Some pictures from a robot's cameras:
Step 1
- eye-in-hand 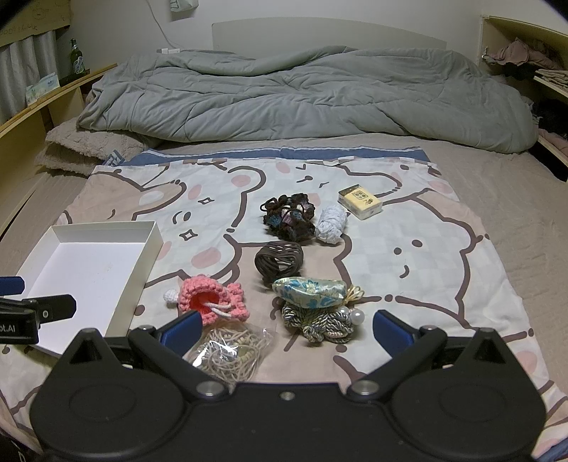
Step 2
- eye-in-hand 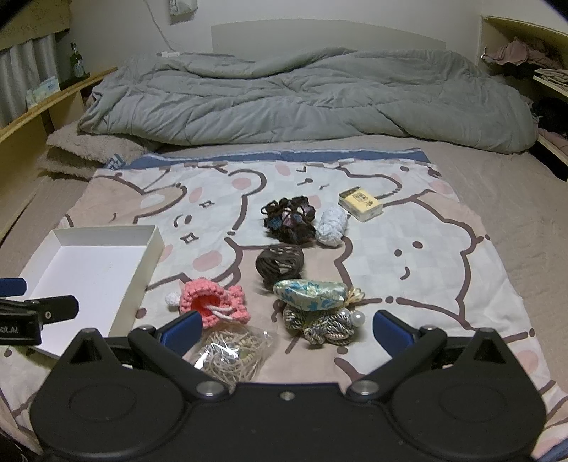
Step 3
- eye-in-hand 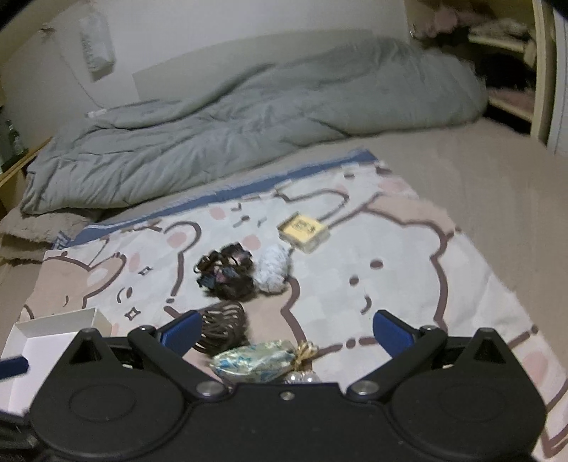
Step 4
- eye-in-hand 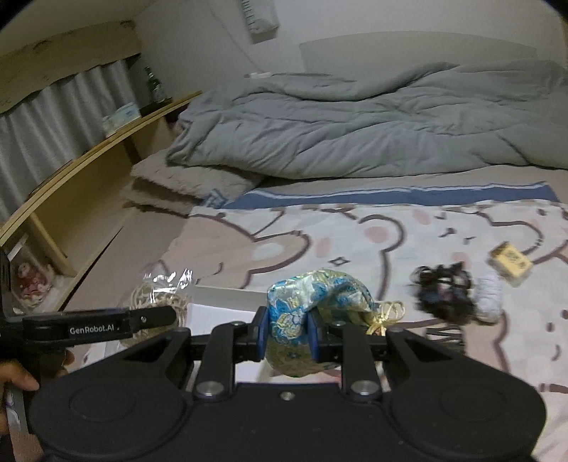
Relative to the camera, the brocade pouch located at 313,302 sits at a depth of 12.4 cm.
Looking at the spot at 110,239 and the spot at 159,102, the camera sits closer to the spot at 110,239.
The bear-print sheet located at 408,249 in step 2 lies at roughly 40.9 cm from the camera.
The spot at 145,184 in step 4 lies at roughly 80.2 cm from the camera.
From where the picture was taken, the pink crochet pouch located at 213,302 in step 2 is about 27.9 cm away.
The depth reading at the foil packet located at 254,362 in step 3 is 22.5 cm.
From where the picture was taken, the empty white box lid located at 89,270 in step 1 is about 38.8 cm away.
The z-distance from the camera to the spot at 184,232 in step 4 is 61.9 cm.
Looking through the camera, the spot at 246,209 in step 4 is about 63.4 cm away.
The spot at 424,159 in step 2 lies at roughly 63.0 cm from the camera.
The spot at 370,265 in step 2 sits 39.2 cm from the camera.
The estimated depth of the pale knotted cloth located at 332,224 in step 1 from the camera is 41.4 cm.
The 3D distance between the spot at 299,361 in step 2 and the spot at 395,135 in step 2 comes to 75.7 cm.
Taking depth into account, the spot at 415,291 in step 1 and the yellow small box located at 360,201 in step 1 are 19.6 cm apart.
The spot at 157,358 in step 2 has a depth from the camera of 6.5 cm.
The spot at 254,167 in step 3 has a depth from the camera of 71.4 cm.
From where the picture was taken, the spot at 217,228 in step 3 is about 50.7 cm away.
